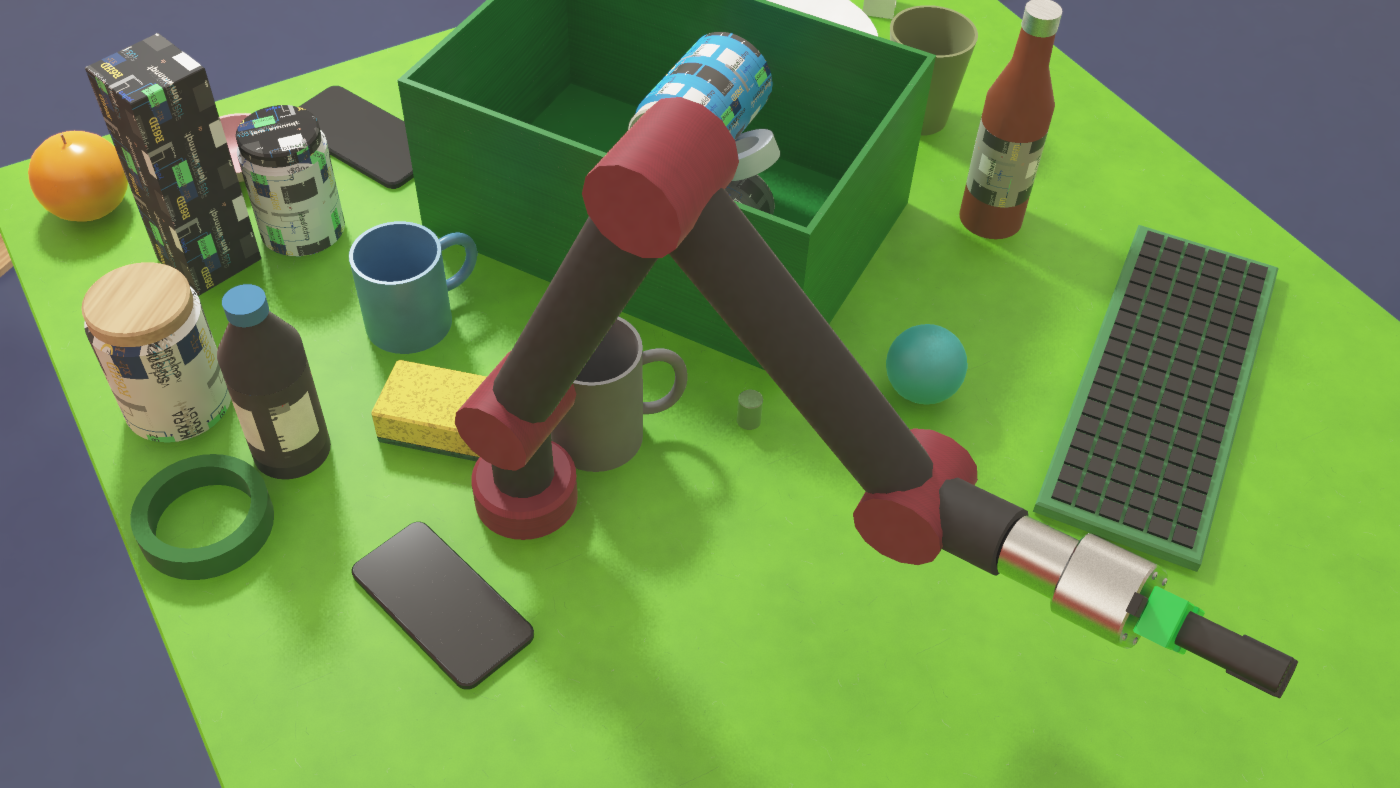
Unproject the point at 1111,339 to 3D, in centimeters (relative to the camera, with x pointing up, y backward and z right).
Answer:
(4.7, -118.5, 35.6)

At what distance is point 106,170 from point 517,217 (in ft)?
1.241

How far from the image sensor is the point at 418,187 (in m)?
1.231

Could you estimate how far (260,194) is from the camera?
1187 mm

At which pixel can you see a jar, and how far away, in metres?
[290, 180], 1.173 metres

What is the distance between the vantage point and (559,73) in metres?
1.387

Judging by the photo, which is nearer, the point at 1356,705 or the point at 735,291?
the point at 735,291

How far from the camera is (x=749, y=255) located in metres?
0.765

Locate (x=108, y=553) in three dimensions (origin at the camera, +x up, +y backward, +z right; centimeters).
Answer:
(-24.1, -207.3, -89.5)

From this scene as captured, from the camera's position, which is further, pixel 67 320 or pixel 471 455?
pixel 67 320

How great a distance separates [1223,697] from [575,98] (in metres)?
0.836

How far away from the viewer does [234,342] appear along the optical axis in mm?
984

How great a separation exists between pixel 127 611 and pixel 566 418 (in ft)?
4.077

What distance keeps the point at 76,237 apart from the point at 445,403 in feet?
1.410

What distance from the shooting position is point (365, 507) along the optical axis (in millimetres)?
1069

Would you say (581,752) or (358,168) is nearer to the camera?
(581,752)

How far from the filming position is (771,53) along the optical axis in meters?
1.265

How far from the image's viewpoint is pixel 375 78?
141.8 centimetres
